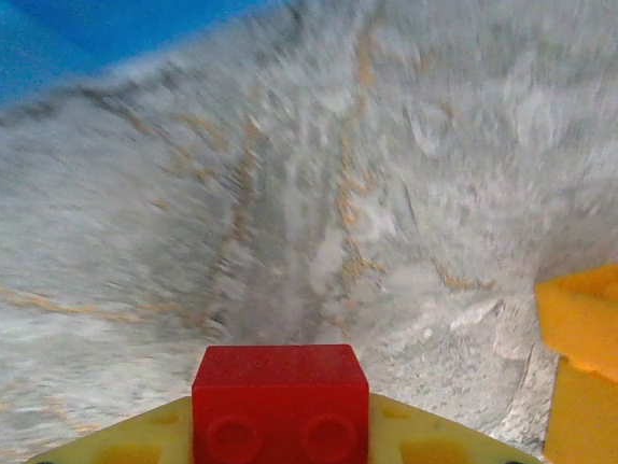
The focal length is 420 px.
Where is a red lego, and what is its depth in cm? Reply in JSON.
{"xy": [281, 411], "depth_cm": 7.6}
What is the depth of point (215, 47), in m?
0.103
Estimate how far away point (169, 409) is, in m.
0.084
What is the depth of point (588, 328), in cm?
10.2
